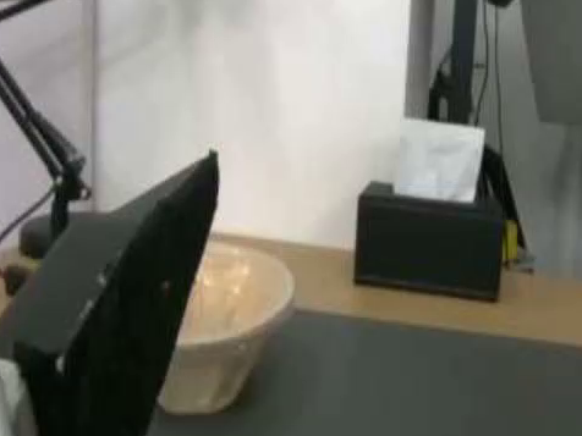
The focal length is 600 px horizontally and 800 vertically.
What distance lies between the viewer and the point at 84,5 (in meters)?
1.028

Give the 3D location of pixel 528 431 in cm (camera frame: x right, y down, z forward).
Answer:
(19.7, 13.4, 47.0)

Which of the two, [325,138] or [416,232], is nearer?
[416,232]

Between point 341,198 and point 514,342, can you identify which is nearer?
point 514,342

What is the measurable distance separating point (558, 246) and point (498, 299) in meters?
2.377

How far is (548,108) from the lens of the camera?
6.654 feet

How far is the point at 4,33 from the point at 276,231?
0.501m

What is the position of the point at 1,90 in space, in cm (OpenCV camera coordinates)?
(-38.6, -13.2, 88.3)

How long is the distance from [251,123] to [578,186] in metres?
2.362

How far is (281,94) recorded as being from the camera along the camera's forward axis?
3.212ft

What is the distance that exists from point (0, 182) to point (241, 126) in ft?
1.378

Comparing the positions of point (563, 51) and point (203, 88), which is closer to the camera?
point (203, 88)

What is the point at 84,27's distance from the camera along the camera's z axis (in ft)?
3.372

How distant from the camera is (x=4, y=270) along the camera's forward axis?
0.791 meters

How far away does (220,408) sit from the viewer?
50.2 cm

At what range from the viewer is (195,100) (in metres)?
1.021

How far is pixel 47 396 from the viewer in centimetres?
8.9
